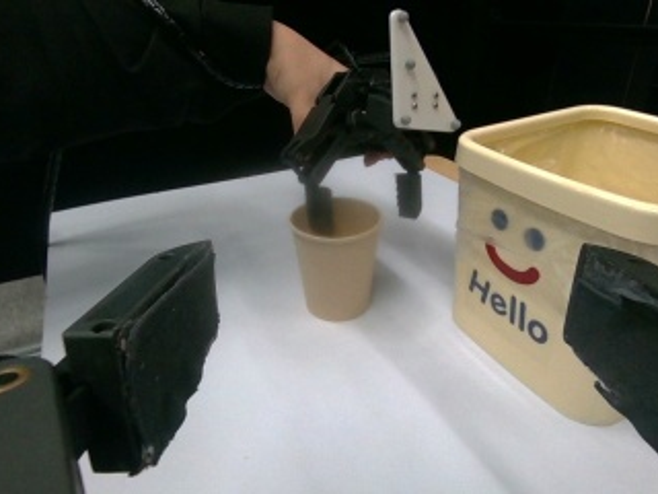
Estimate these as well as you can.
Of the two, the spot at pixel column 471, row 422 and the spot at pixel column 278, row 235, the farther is the spot at pixel column 278, row 235.
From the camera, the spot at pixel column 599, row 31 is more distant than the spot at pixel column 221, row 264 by 574 millimeters.
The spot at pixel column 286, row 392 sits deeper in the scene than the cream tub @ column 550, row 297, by 45 millimeters.
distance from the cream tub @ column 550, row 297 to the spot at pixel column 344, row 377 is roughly 143 millimeters
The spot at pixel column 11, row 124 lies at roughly 332 millimeters from the camera.
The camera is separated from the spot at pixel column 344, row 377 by 309 millimeters.
